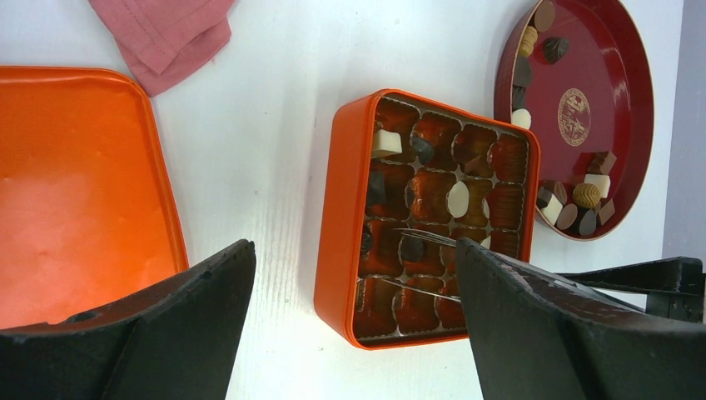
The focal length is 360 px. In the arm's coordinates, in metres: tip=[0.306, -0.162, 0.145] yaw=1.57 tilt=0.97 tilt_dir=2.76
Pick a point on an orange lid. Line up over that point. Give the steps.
Orange lid: pixel (91, 242)
Where the gripper would land: (268, 225)
Error right in the picture ≈ -0.107 m
Error up in the picture ≈ -0.006 m
Picture right, in the arm's axes = (cos(yaw), sin(yaw)) = (cos(1.57), sin(1.57)) = (0.001, 1.000)
Picture up, in the arm's axes = (-sin(yaw), cos(yaw)) = (-1.000, 0.001)
Move = error right × picture right + error up × picture up = -0.107 × (0.001, 1.000) + (-0.006) × (-1.000, 0.001) = (0.006, -0.107) m
Target = tip + move = (0.306, -0.162) + (0.006, -0.107) = (0.312, -0.269) m
Length of the move = √(0.006² + (-0.107)²) = 0.107 m
Lined up before moving (within 0.02 m)? 0.107 ≥ 0.02, so no
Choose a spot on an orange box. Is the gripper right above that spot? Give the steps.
Orange box: pixel (383, 316)
Where the gripper would land: (268, 225)
Error right in the picture ≈ 0.079 m
Error up in the picture ≈ -0.071 m
Picture right, in the arm's axes = (cos(yaw), sin(yaw)) = (cos(1.57), sin(1.57)) = (0.001, 1.000)
Picture up, in the arm's axes = (-sin(yaw), cos(yaw)) = (-1.000, 0.001)
Move = error right × picture right + error up × picture up = 0.079 × (0.001, 1.000) + (-0.071) × (-1.000, 0.001) = (0.071, 0.079) m
Target = tip + move = (0.306, -0.162) + (0.071, 0.079) = (0.377, -0.083) m
Length of the move = √(0.071² + 0.079²) = 0.106 m
Lined up (within 0.02 m)? 0.106 ≥ 0.02, so no
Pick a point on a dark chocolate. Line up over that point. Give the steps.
Dark chocolate: pixel (375, 197)
Where the gripper would land: (268, 225)
Error right in the picture ≈ 0.079 m
Error up in the picture ≈ 0.020 m
Picture right, in the arm's axes = (cos(yaw), sin(yaw)) = (cos(1.57), sin(1.57)) = (0.001, 1.000)
Picture up, in the arm's axes = (-sin(yaw), cos(yaw)) = (-1.000, 0.001)
Move = error right × picture right + error up × picture up = 0.079 × (0.001, 1.000) + 0.020 × (-1.000, 0.001) = (-0.020, 0.079) m
Target = tip + move = (0.306, -0.162) + (-0.020, 0.079) = (0.286, -0.083) m
Length of the move = √((-0.020)² + 0.079²) = 0.081 m
Lined up before moving (within 0.02 m)? 0.081 ≥ 0.02, so no
